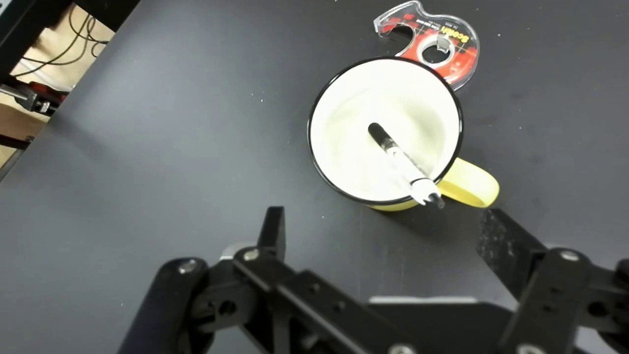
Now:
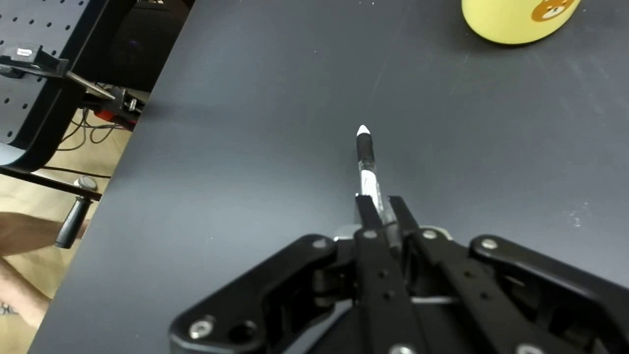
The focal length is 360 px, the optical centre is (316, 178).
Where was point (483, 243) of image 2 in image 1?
on the gripper
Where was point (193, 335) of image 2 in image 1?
on the gripper
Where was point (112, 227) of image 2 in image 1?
out of view
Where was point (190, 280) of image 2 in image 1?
[37, 296]
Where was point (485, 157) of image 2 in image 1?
hidden
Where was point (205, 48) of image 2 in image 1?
[116, 78]
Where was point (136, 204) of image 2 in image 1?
[19, 208]
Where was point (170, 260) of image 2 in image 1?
[28, 271]
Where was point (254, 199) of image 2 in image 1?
[103, 248]
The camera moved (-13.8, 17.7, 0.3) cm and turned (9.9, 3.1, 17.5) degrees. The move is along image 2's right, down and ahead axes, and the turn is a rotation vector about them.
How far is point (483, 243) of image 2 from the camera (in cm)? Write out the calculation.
In image 1: it moves with the camera, so can't triangulate
Estimated depth ≈ 12.1 cm
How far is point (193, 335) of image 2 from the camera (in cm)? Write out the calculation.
In image 1: it moves with the camera, so can't triangulate
Estimated depth ≈ 8.2 cm
